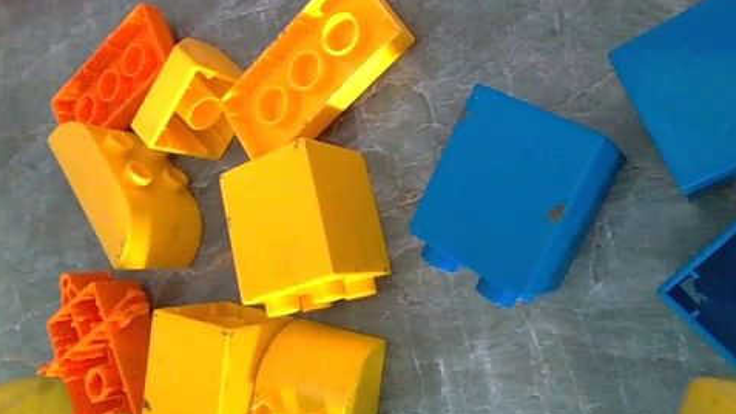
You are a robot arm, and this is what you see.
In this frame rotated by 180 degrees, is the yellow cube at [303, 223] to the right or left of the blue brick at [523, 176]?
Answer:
right
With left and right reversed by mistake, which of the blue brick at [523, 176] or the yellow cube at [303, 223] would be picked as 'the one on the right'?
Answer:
the yellow cube
